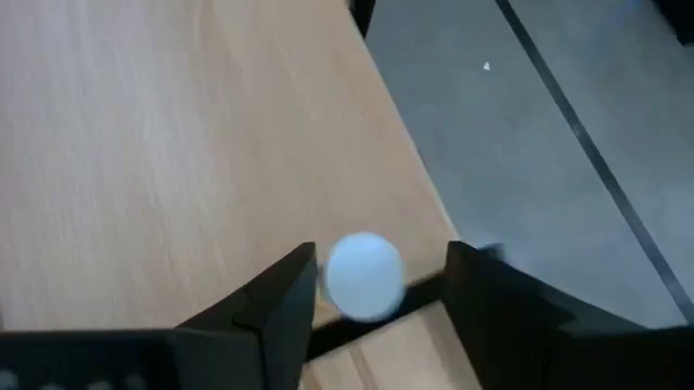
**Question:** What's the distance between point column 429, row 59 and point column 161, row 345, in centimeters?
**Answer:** Roughly 156.7 cm

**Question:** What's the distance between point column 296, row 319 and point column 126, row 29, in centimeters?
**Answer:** Roughly 18.4 cm

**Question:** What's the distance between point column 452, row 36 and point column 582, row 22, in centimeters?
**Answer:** Roughly 76.7 cm

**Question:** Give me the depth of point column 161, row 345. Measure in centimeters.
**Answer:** Roughly 3.4 cm

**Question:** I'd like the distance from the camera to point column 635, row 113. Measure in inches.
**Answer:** Roughly 64.1 in

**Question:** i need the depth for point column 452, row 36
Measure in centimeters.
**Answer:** Roughly 152.1 cm

